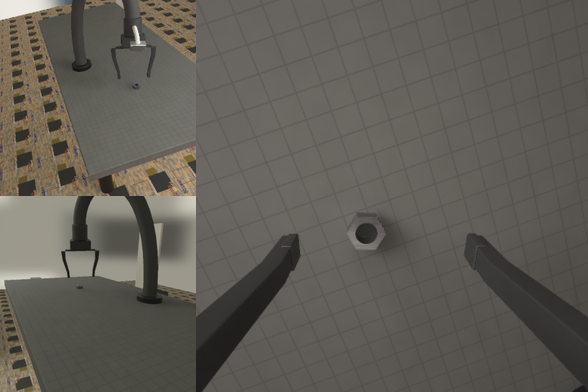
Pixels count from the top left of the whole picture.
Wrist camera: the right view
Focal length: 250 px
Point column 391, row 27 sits seven inches from the camera.
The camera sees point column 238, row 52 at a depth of six inches.
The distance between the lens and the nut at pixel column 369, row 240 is eight inches.
